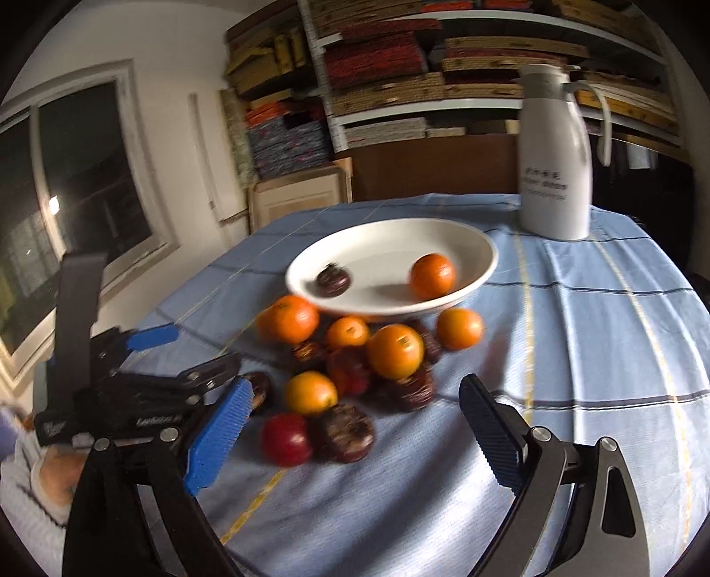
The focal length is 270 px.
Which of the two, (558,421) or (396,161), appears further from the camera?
(396,161)

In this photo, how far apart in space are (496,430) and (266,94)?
6.231 feet

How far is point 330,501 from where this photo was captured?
0.13 m

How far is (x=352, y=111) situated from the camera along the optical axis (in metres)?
1.06

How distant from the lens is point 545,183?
31.9 cm

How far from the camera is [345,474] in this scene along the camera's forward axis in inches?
5.90

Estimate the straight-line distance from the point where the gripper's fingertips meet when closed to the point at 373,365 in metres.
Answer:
0.05

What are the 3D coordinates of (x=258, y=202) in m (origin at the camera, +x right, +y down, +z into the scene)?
(-0.567, -0.582, 1.441)

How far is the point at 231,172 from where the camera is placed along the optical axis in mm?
1357

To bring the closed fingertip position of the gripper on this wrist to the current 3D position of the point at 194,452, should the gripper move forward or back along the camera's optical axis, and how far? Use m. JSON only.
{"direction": "back", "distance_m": 0.069}

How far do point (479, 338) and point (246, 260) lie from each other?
1.519 feet

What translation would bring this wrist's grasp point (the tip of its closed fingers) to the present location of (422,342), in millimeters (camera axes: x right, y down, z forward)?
(47, -7, 65)

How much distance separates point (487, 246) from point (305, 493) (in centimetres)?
31.2

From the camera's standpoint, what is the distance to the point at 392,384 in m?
0.18

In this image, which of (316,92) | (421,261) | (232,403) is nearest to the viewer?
(232,403)

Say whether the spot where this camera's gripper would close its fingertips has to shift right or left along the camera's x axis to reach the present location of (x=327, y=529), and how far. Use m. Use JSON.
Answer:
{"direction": "left", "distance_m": 0.018}

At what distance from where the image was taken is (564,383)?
0.16 m

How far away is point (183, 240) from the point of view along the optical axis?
3.900ft

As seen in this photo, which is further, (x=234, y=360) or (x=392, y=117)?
(x=392, y=117)

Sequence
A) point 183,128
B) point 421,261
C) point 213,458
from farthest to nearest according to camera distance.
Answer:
point 183,128
point 421,261
point 213,458

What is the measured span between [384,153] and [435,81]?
0.44 m

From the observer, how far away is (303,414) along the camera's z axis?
0.17 metres

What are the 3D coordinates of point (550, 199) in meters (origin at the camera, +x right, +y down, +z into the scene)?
(0.303, -0.161, 0.325)

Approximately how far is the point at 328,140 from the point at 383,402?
1.43 m

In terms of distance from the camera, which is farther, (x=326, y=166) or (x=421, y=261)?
(x=326, y=166)

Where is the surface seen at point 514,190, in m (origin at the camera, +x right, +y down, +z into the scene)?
(0.691, -0.489, 0.977)

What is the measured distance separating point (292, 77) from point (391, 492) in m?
1.77
